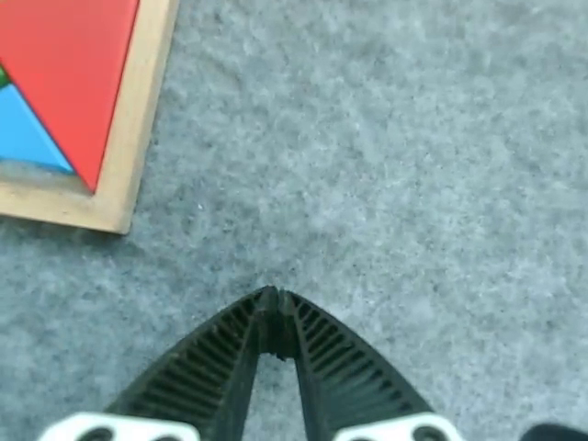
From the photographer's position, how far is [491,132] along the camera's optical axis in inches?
5.80

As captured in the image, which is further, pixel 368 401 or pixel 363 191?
pixel 363 191

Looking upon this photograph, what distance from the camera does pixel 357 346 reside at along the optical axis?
9.9 cm

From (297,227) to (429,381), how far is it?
0.066m

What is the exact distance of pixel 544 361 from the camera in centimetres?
13.8

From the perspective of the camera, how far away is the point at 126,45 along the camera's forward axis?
5.19 inches

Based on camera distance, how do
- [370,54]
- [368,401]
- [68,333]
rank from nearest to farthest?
[368,401], [68,333], [370,54]

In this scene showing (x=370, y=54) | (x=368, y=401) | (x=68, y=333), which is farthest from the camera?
(x=370, y=54)

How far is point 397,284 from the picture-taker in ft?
0.450

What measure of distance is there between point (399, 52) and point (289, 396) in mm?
122

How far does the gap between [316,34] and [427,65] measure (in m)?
0.041

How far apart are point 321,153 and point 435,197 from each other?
1.65 inches

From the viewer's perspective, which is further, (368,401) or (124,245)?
(124,245)

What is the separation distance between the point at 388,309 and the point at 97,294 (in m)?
0.092

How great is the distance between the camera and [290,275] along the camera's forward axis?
134 mm

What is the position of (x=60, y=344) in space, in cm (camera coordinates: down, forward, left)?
(3.7, 12.5, 7.4)

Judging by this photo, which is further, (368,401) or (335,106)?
(335,106)

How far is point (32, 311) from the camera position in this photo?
0.126 metres

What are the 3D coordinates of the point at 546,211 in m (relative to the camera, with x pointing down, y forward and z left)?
(-0.003, 0.145, -0.084)

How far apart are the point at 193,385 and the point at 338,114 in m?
0.097

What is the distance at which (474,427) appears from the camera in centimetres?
13.3

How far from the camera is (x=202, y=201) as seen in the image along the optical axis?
13.5 centimetres

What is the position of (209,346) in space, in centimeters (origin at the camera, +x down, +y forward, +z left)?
(3.0, 9.8, 2.3)
